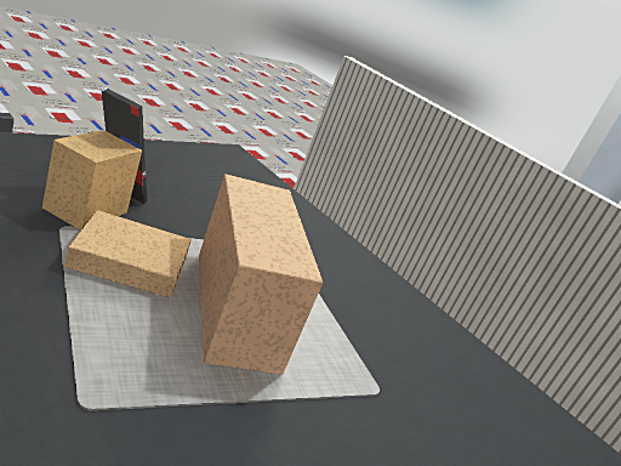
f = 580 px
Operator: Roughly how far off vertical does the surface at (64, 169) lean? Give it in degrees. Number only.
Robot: 0
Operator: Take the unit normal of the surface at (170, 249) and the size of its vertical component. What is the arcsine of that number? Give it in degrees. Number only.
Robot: 90
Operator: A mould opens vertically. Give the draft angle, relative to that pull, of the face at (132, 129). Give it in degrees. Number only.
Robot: 23
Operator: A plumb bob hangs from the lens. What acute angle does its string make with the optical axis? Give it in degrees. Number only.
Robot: 65
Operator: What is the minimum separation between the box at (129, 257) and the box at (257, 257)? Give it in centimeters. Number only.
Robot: 1.3
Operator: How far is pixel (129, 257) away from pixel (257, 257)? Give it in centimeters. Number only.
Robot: 14.2
